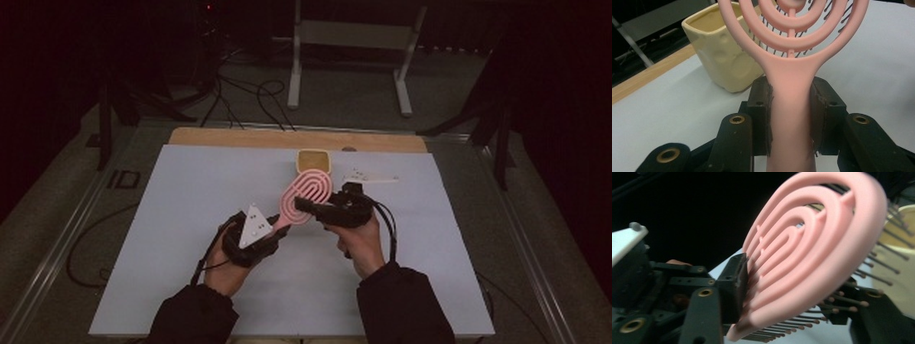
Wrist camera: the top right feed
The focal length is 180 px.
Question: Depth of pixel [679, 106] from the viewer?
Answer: Approximately 298 millimeters.

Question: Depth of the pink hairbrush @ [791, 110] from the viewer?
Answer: Approximately 80 millimeters.

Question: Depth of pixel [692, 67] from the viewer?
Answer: Approximately 369 millimeters.

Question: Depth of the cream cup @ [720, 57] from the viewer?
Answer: Approximately 236 millimeters.

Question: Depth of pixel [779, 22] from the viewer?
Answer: Approximately 79 millimeters.

